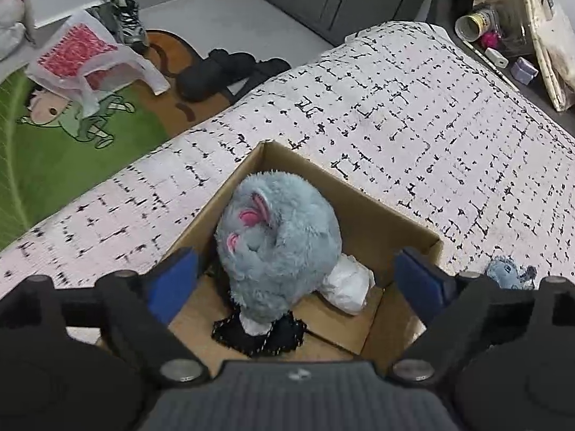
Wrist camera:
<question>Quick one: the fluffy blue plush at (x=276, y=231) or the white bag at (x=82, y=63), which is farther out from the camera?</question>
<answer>the white bag</answer>
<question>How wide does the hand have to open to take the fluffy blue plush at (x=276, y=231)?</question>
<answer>3.3 inches</answer>
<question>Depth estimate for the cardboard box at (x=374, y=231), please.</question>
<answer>11.7 inches</answer>
